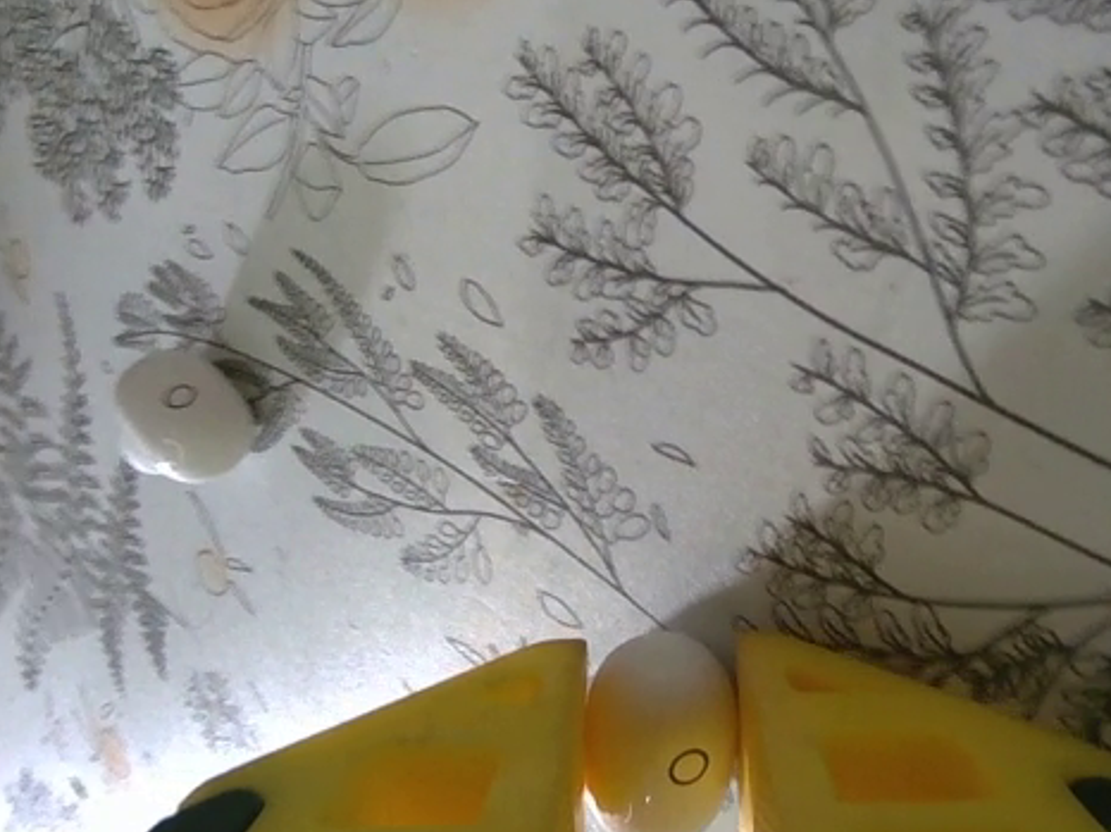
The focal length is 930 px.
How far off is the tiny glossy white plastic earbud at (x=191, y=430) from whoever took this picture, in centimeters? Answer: About 12.7 centimeters.
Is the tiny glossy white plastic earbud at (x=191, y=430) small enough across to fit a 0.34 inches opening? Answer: no
